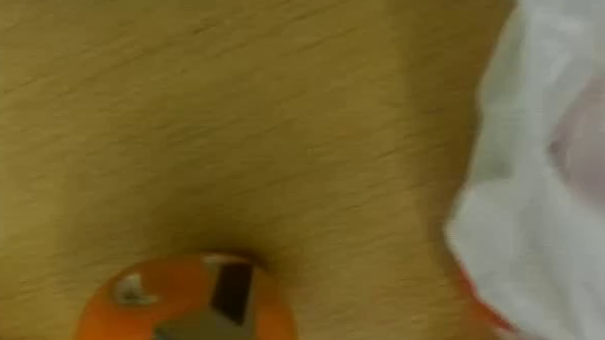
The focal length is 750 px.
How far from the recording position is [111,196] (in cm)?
28.8

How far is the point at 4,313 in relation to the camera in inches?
12.30

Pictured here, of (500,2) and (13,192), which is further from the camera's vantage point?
(13,192)

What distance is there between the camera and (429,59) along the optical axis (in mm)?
255

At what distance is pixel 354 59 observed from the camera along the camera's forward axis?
25.8cm

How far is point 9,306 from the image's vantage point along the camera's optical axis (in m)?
0.311

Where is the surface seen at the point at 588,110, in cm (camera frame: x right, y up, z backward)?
(9.8, 2.0, -25.6)

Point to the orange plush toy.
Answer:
[120, 324]

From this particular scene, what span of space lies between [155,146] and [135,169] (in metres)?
0.013

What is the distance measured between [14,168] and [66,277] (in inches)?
1.93

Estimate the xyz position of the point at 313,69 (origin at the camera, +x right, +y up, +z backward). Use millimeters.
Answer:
(4, 35, -261)

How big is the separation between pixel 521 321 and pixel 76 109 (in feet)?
0.574

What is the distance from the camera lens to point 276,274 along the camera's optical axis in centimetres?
29.3

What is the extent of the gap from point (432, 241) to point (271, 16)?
0.103 meters

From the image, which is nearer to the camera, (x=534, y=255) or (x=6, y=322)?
(x=534, y=255)

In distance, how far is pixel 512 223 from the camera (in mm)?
224

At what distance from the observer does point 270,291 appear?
265mm

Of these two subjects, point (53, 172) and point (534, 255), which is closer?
point (534, 255)
